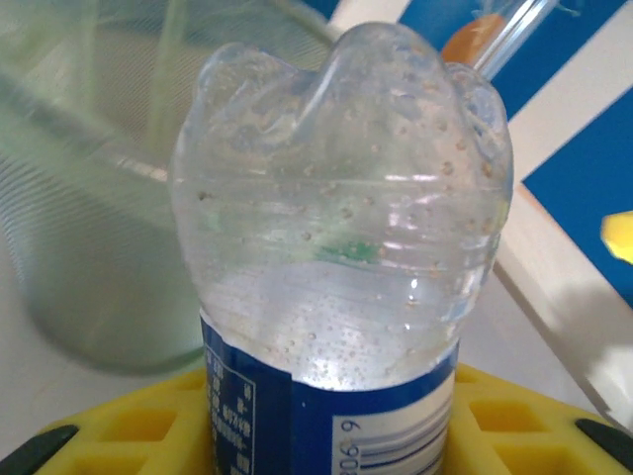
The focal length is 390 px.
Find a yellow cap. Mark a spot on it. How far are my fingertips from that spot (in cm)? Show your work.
Where the fingertips would meet: at (323, 381), depth: about 9.4 cm
Yellow cap: at (616, 225), depth: about 25.4 cm
Forward = object depth - fingertip depth = 25.4 - 9.4 = 16.0 cm
Right of the fingertips: about 19.6 cm
Down from the fingertips: about -4.3 cm
Distance = sqrt(forward^2 + right^2 + down^2) = sqrt(16.0^2 + 19.6^2 + (-4.3)^2) = 25.7 cm
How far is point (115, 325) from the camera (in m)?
0.28
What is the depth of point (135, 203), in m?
0.17
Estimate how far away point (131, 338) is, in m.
0.30
